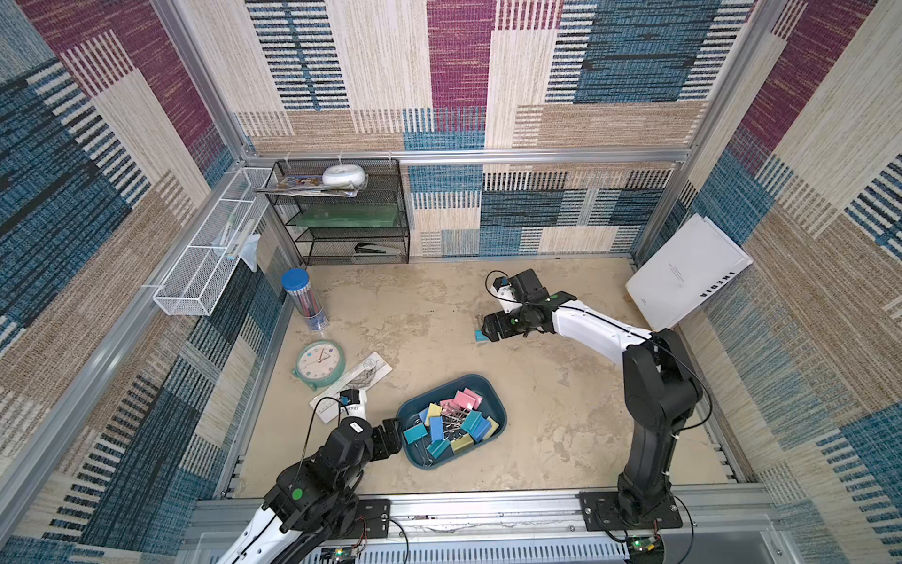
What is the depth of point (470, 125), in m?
0.911
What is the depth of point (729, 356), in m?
0.874
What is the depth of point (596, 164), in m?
1.006
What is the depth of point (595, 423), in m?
0.878
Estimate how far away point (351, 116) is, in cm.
88.3
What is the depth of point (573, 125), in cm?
91.5
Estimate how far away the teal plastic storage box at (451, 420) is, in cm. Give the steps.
Real span ≈ 16.2 cm
Opposite edges: (438, 387), (464, 454)
Apparent span = √((464 − 438)² + (454 − 387)²) = 72 px
Focal length ≈ 360 px
Distance from the camera = focal length × real span ÷ apparent span = 360 × 16.2 ÷ 72 = 81.0 cm
